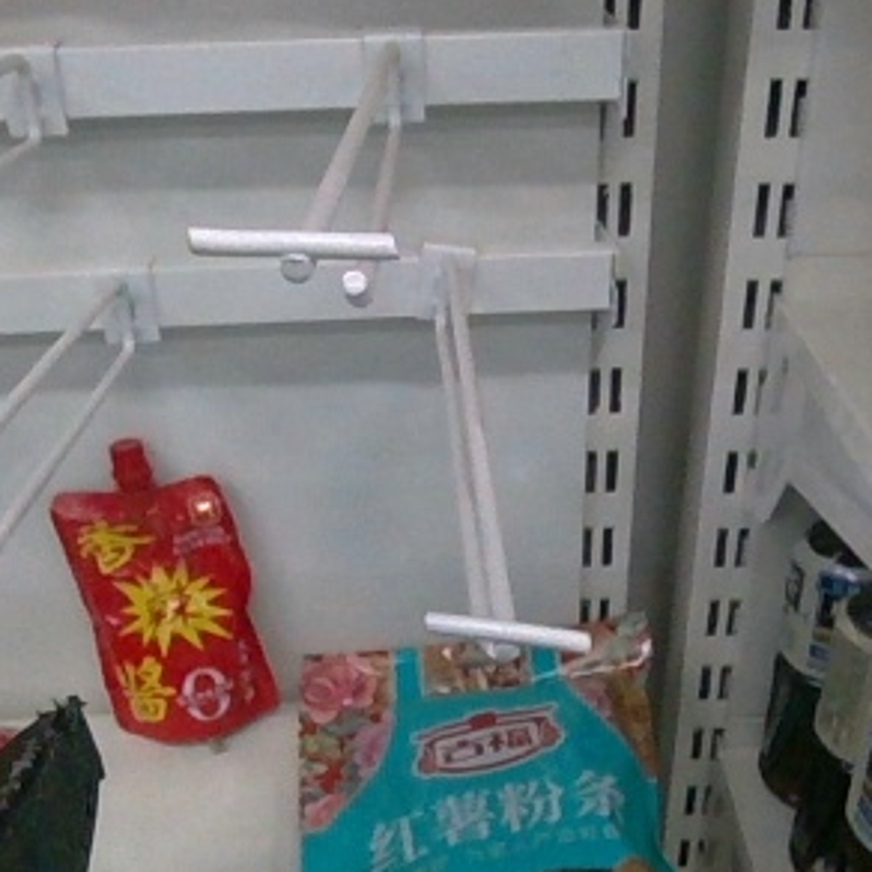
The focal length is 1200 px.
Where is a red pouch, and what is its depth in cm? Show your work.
Position in the image: (153, 550)
Edge pixels: (89, 616), (245, 565)
Size in pixels = √((245 - 89)² + (616 - 565)²) = 164 px
Real size ≈ 8.9 cm
Distance from the camera = focal length × real size / size in pixels = 1200 × 8.9 / 164 = 65.1 cm
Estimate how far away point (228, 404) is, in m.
0.610
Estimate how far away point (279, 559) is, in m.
0.660
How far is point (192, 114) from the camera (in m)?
0.530
